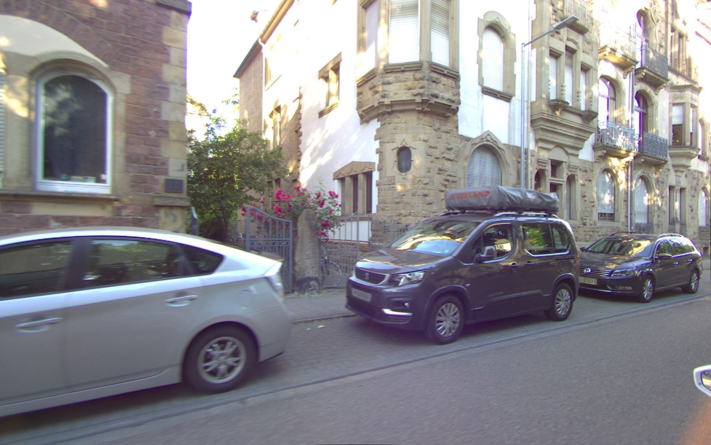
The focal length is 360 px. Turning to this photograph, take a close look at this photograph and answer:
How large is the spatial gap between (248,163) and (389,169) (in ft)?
24.4

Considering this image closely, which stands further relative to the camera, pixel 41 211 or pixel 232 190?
pixel 232 190

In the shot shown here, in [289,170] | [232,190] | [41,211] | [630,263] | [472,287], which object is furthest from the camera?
[289,170]

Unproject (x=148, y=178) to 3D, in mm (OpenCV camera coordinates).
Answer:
(-3666, -781, 6365)

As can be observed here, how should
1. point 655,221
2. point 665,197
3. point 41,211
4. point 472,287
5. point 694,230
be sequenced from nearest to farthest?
point 472,287, point 41,211, point 655,221, point 665,197, point 694,230

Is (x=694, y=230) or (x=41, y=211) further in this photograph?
(x=694, y=230)

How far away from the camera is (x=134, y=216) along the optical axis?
6.28 meters

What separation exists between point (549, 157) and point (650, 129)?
8.20 meters

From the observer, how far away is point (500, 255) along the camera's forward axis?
5.56 meters

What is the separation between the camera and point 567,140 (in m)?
13.2

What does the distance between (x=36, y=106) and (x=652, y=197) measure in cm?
2241

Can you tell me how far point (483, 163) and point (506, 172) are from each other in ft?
2.91

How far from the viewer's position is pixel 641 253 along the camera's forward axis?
28.4ft

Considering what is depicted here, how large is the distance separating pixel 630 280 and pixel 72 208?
11.0m

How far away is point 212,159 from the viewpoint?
1435 centimetres

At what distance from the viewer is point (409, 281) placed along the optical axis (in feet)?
15.7

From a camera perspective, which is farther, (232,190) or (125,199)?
(232,190)

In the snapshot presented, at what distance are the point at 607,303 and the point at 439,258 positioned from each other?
16.8ft

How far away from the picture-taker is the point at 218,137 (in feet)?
49.1

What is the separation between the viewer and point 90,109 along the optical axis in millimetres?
6251

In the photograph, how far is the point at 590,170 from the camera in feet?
47.2

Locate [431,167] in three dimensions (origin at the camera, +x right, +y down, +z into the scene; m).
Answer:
(2.00, -1.52, 9.94)

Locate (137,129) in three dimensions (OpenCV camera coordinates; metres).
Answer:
(-3.82, -1.59, 6.30)
